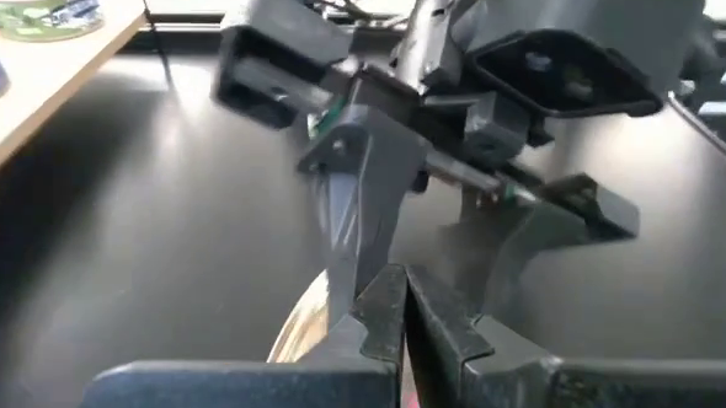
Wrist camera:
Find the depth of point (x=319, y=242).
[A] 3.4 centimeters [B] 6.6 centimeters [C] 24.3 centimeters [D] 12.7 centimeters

[C]

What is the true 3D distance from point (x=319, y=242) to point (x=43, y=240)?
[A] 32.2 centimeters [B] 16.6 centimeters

[B]

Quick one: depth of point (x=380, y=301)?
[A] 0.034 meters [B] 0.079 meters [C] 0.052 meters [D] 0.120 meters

[B]

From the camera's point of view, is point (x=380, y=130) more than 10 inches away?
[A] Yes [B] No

[B]

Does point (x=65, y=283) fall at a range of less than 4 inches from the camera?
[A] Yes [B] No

[B]

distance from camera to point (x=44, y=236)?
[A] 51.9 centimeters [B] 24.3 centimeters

[B]

